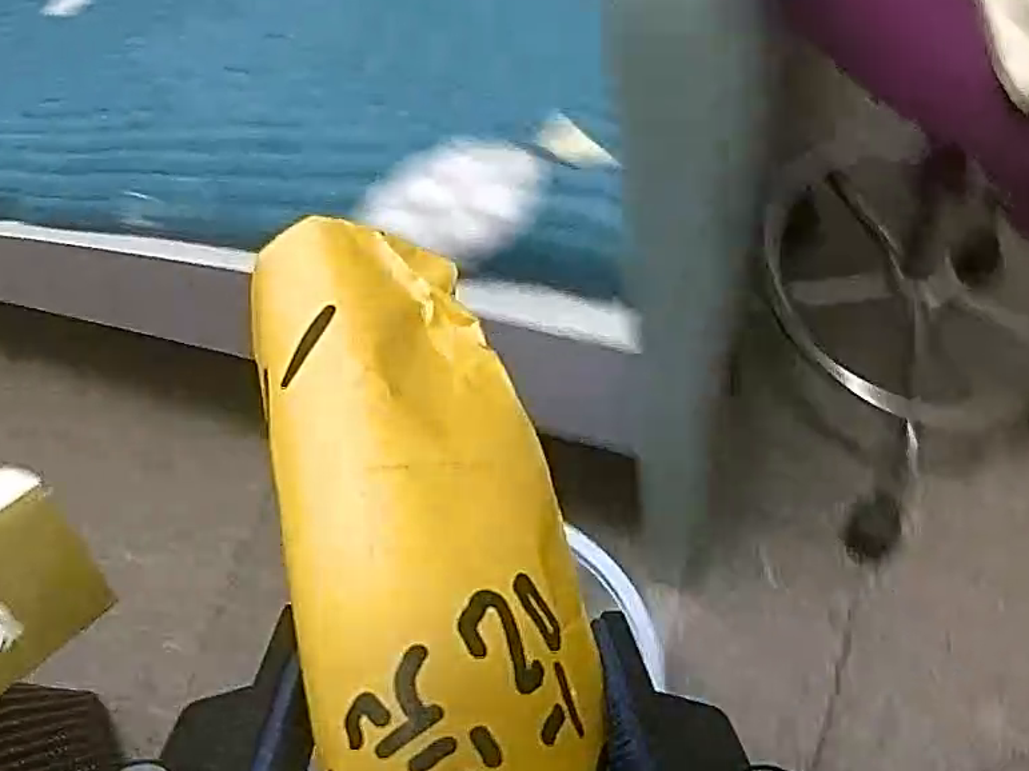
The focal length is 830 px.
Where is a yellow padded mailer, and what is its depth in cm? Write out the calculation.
Location: (413, 542)
Edge pixels: (289, 594), (573, 554)
Size in pixels = √((573 − 289)² + (594 − 554)²) = 287 px
True size ≈ 3.5 cm
Depth = focal length × true size / size in pixels = 830 × 3.5 / 287 = 10.1 cm
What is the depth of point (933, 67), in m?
0.329
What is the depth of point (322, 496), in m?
0.097
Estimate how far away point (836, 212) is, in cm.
83.5
